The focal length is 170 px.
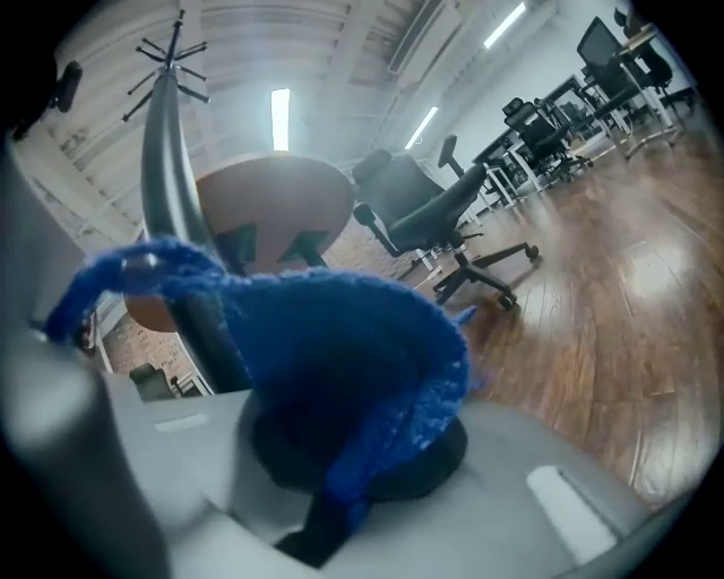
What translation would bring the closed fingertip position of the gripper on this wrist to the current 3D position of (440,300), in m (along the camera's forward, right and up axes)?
(0.747, 0.399, -0.025)

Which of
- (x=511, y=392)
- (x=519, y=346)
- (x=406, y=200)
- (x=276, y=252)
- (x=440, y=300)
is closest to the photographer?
(x=511, y=392)

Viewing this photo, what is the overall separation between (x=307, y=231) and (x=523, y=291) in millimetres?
954

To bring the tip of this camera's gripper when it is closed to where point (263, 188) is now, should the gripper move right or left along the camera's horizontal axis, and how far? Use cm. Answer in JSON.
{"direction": "left", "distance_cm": 23.1}

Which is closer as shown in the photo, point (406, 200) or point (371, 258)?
point (406, 200)

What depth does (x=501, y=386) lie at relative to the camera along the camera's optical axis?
0.344 metres

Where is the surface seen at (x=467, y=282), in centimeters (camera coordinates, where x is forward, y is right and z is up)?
(108.4, 70.5, 2.2)

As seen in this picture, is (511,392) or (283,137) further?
(283,137)

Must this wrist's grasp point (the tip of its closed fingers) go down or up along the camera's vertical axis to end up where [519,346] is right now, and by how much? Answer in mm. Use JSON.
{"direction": "down", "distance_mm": 133}

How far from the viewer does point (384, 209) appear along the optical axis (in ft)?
3.668

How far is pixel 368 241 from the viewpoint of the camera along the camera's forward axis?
11.077 feet

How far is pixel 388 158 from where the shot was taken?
1.148m

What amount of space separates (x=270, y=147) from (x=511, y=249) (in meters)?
3.289

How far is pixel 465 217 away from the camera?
4.688m

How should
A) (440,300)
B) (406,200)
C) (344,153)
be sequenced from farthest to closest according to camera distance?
(344,153), (406,200), (440,300)

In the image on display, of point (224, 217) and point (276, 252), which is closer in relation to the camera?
point (224, 217)

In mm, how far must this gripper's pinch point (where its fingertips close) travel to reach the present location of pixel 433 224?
660

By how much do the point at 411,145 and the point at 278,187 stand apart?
4.405 meters

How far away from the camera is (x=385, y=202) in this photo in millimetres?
1119

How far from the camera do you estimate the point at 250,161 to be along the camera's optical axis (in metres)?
0.249

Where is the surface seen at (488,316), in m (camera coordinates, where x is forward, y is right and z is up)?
(0.639, 0.525, -0.132)

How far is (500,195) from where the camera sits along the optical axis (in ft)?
10.515

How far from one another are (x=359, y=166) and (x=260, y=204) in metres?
1.171

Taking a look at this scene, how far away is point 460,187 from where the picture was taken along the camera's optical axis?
0.552m

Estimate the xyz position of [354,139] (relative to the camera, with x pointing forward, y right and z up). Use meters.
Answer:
(2.927, -0.229, 3.029)

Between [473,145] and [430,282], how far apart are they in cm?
411.6

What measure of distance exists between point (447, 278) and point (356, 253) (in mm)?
2362
